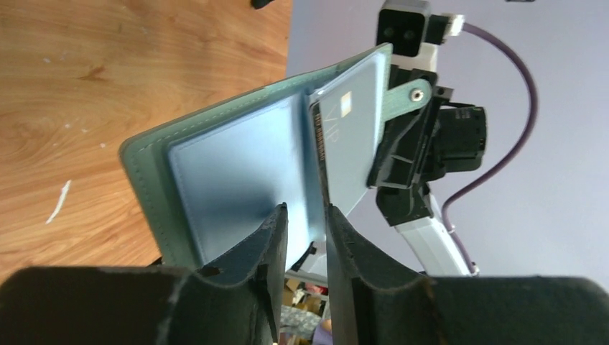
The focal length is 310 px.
Operator: Please report the distance between the lens and the point at (x=259, y=180). Give it in millimeters.
Robot: 134 millimeters
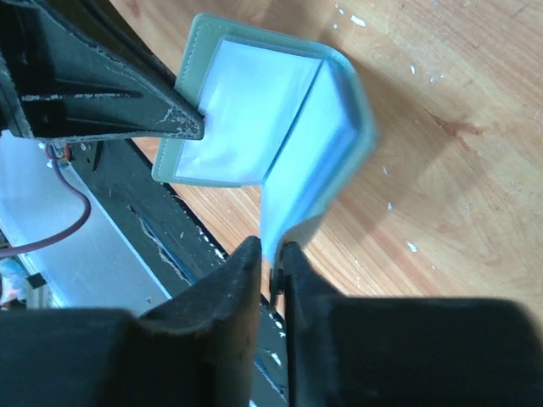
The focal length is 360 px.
Operator: Please report the distance between the lens and the point at (x=251, y=154). Give it in millimeters.
Robot: 210 millimeters
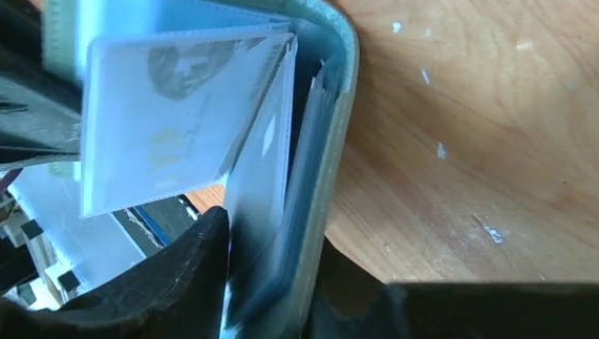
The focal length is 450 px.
Operator: Please report the distance between the lens and the point at (x=594, y=275). Give it in millimeters.
Robot: 110 millimeters
